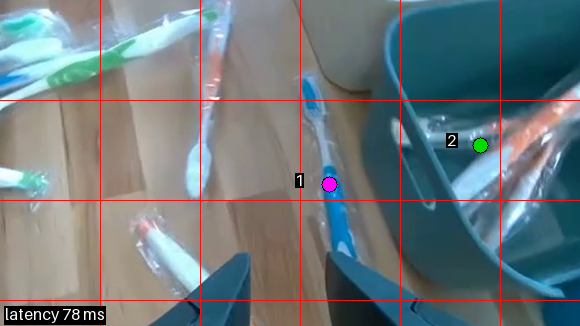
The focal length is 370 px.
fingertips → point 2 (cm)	17.7
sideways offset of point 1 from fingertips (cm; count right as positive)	3.2
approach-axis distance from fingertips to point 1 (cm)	11.9
